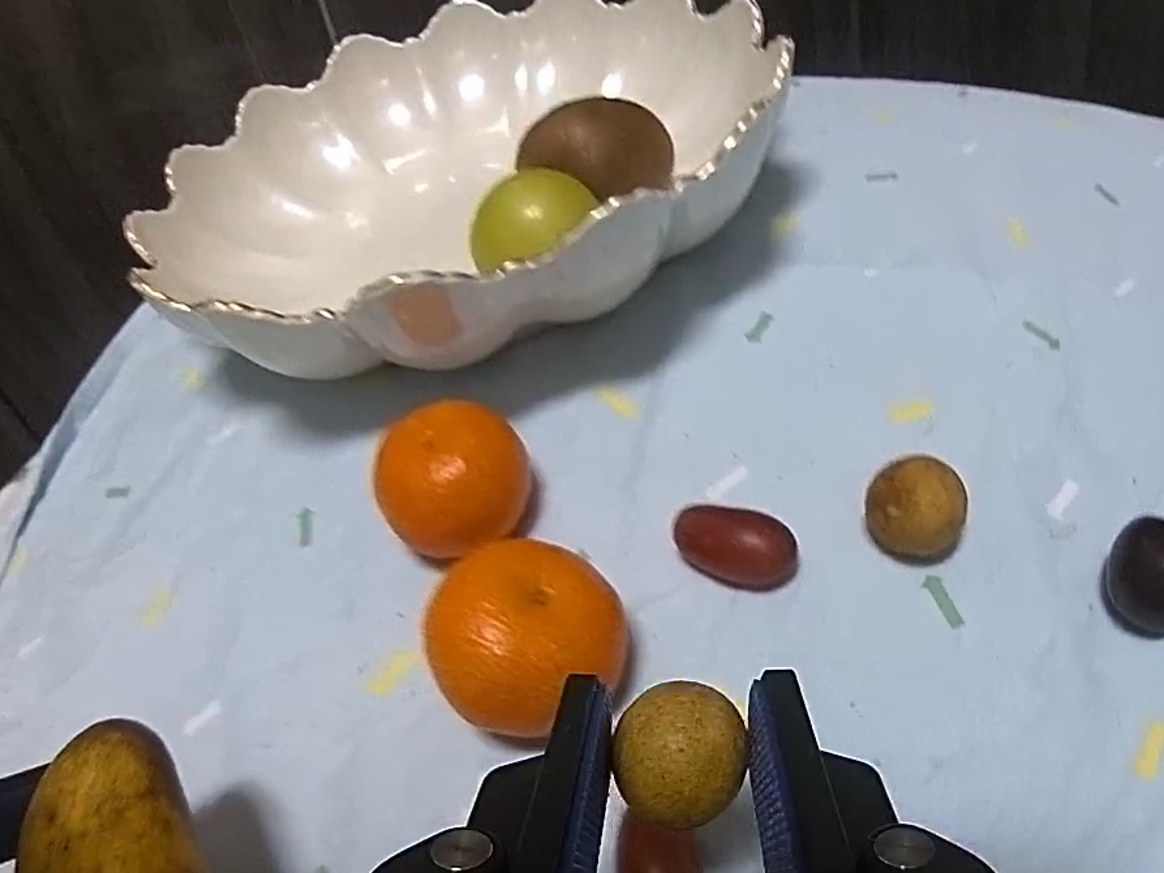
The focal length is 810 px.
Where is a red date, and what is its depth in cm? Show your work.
Location: (747, 550)
Edges: (674, 539), (798, 555)
Size in the image = sqrt((798 - 674)^2 + (555 - 539)^2) = 125 px
True size ≈ 3.2 cm
Distance = focal length * true size / size in the image = 810 * 3.2 / 125 = 20.7 cm
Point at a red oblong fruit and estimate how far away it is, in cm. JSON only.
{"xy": [653, 861], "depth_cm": 15.2}
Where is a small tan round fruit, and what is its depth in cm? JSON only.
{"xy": [682, 743], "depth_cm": 11.4}
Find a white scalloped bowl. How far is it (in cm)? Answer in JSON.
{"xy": [306, 244], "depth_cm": 34.0}
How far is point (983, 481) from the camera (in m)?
0.217
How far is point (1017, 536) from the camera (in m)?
0.203
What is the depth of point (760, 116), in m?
0.235
